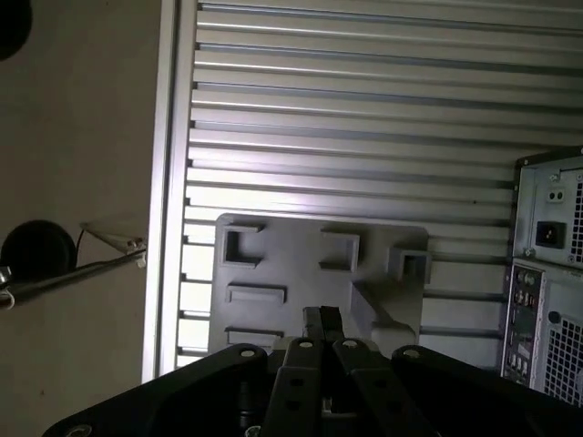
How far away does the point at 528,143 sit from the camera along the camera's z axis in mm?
364

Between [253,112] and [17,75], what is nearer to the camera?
[253,112]

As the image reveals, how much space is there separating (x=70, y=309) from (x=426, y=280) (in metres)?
1.194

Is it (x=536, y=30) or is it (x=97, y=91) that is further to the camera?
(x=97, y=91)

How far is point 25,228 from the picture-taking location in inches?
44.58

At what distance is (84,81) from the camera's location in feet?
3.712

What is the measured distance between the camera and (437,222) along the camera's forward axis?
0.370 meters

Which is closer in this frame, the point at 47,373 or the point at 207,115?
the point at 207,115

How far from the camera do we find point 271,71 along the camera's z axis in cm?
36.5

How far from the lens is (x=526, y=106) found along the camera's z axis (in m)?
0.362

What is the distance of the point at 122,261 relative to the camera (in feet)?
2.496

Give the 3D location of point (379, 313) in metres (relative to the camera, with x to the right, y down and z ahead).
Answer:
(0.065, 0.068, 0.266)

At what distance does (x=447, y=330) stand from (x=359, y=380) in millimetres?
329

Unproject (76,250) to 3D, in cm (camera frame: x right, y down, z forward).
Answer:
(-69.7, 9.2, 115.2)

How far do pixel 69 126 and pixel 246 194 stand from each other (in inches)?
41.51

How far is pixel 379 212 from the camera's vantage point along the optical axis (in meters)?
0.370

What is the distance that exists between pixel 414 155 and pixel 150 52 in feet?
3.471

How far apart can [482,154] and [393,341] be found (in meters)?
0.238

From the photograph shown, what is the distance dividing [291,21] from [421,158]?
192 mm

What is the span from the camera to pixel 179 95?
36.7 centimetres

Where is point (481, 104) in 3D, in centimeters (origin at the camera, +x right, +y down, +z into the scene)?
(19.2, -12.0, 36.3)
